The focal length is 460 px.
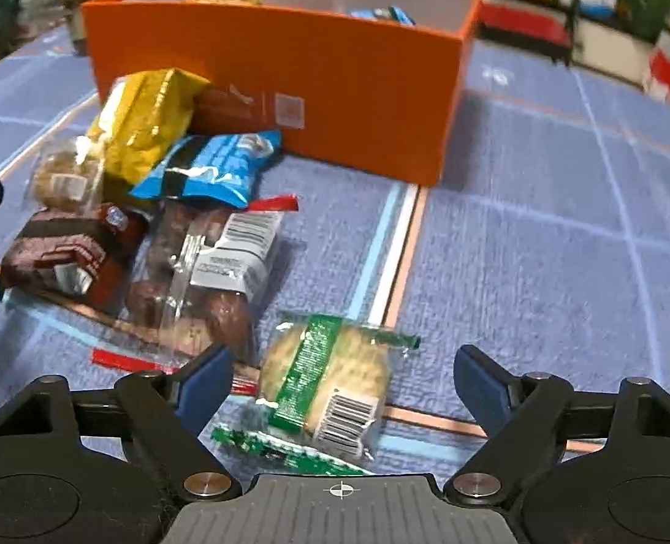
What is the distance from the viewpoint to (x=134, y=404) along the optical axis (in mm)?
81

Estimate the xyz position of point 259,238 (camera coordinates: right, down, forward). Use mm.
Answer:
(-35, -16, 212)

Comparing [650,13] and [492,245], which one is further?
[650,13]

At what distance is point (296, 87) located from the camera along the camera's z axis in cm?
26.3

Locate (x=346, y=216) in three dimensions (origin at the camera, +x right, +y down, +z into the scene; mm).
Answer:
(7, -32, 265)

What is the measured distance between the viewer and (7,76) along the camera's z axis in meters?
0.437

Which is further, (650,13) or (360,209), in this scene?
(650,13)

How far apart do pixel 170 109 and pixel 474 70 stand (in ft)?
1.021

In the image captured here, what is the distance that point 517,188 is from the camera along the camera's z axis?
0.291m

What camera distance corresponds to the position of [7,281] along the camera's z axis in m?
0.198

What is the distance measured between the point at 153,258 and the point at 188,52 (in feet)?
0.507

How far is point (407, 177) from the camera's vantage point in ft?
0.940

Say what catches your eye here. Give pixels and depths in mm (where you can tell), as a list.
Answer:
- brown packet (73, 246): 200 mm
- yellow-topped clear packet (148, 124)
- blue packet (208, 164): 243 mm
- green cookie packet (325, 380): 172 mm
- orange box (277, 62): 255 mm

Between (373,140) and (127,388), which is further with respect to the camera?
(373,140)

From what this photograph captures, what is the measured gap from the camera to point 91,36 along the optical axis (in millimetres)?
284

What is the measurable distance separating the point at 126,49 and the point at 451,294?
0.920ft

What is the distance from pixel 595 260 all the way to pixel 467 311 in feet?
0.328

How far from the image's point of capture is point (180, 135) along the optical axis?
28.4 cm
